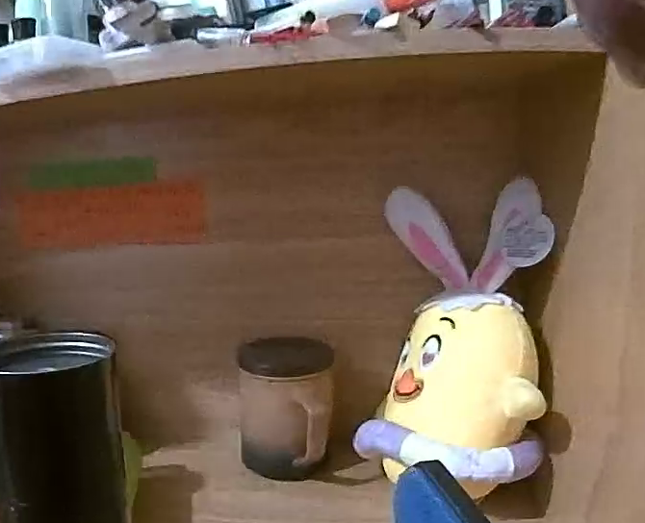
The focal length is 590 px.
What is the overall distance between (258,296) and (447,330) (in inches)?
8.13

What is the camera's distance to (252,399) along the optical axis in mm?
521

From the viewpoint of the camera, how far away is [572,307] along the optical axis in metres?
0.44

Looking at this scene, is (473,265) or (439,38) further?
(473,265)

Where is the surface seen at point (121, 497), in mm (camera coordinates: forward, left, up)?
(241, 86, -107)

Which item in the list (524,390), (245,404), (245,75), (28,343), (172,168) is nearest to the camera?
(28,343)

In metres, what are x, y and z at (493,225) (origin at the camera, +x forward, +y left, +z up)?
(0.532, -0.159, 0.034)

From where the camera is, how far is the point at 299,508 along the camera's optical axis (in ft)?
1.59

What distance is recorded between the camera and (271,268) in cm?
59.0

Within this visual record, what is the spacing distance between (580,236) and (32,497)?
1.307 ft

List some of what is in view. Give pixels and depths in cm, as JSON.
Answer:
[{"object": "wooden back wall", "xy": [298, 279], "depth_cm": 59.1}, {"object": "long shelf", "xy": [183, 72], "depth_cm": 35.0}]

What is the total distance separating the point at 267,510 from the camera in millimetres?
480

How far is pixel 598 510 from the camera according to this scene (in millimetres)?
350

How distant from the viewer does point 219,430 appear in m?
0.61

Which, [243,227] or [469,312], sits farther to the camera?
[243,227]

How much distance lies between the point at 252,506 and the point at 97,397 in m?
0.31

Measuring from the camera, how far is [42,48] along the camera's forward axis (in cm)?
32.5

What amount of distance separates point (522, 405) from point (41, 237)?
0.50 m
